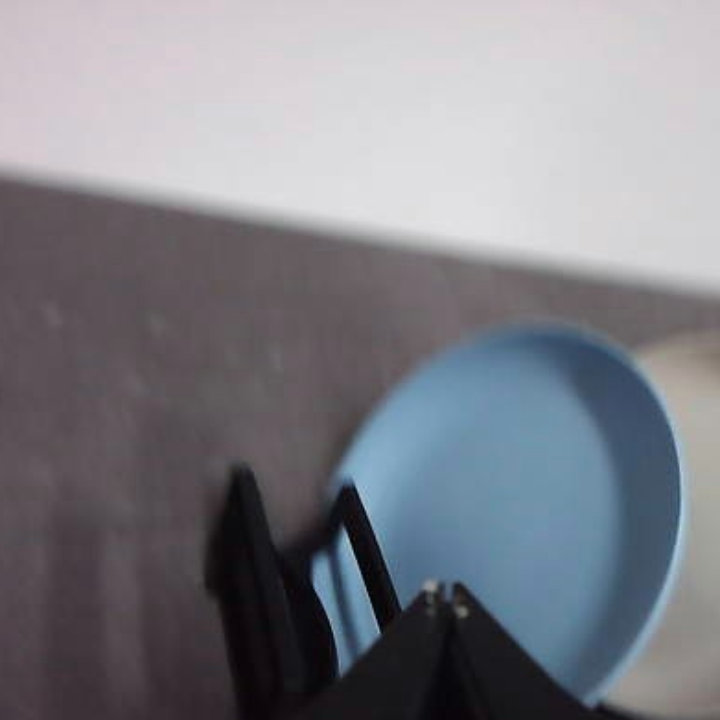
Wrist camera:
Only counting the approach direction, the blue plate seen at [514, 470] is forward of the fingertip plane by 26.5 centimeters.
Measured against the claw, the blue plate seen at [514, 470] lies right.
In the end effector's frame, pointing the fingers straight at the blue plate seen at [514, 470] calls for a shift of 3.2 centimeters to the right and 8.1 centimeters down.
